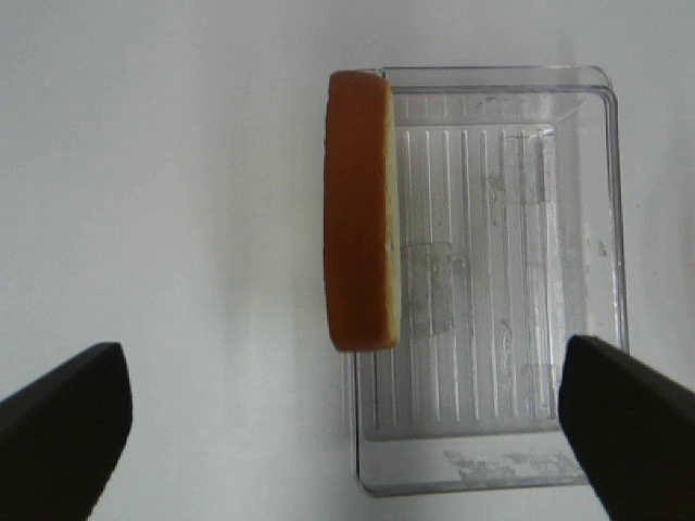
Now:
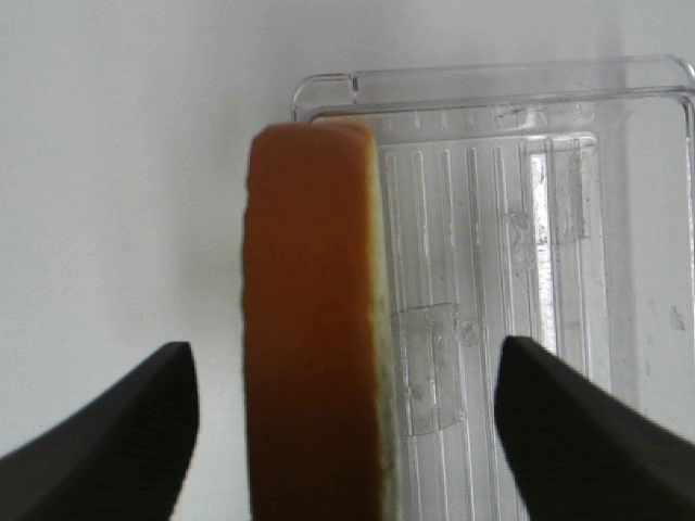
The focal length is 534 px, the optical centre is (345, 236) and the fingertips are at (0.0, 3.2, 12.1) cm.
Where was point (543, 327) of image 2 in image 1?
[513, 264]
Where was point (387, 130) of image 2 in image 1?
[404, 113]
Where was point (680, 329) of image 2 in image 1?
[603, 255]
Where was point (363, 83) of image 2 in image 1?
[389, 72]
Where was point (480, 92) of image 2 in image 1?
[469, 83]
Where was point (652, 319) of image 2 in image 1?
[588, 254]
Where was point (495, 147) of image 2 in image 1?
[481, 131]
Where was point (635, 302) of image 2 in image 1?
[582, 245]
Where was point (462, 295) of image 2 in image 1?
[453, 237]
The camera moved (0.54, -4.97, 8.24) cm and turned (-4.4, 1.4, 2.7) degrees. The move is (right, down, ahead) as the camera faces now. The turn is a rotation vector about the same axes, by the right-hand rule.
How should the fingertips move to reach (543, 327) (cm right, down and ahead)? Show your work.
Match in image 1: (513, 264)
Lens distortion: small
With the camera's turn undone = (513, 264) rotated by (4.4, -1.4, -2.7) degrees = (499, 215)
Parallax in y = 215 - 327 = -112 px
Pixels from centre = 215 - 236 = -21 px
Depth = (focal length * move down - pixels from centre * move ahead) / parallax = (534 * (-4.97) - (-21) * 8.24) / (-112) = (-2653.98 - (-173.04)) / (-112) = -2480.94 / (-112) = 22.2 cm
Right of the camera = (x - centre x) * depth / focal length = (543 - 345) * 22.2 / 534 = 8.2 cm
Down from the camera = (y - centre y) * depth / focal length = (327 - 236) * 22.2 / 534 = 3.8 cm
Offset = (right, down, depth) - fingertips = (8.2, 3.8, 22.2) - (0.0, 3.2, 12.1) = (8.2, 0.6, 10.1) cm
Would the fingertips close on that exact spot? no
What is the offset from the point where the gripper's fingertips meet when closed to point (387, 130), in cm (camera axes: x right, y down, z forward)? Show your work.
Match in image 1: (404, 113)
Lens distortion: small
With the camera's turn undone = (404, 113) rotated by (4.4, -1.4, -2.7) degrees = (385, 67)
Parallax in y = 67 - 130 = -63 px
Pixels from centre = 67 - 236 = -169 px
Depth = (focal length * move down - pixels from centre * move ahead) / parallax = (534 * (-4.97) - (-169) * 8.24) / (-63) = (-2653.98 - (-1392.56)) / (-63) = -1261.42 / (-63) = 20.0 cm
Right of the camera = (x - centre x) * depth / focal length = (387 - 345) * 20.0 / 534 = 1.6 cm
Down from the camera = (y - centre y) * depth / focal length = (130 - 236) * 20.0 / 534 = -4.0 cm
Offset = (right, down, depth) - fingertips = (1.6, -4.0, 20.0) - (0.0, 3.2, 12.1) = (1.6, -7.2, 7.9) cm
Would the fingertips close on that exact spot? no
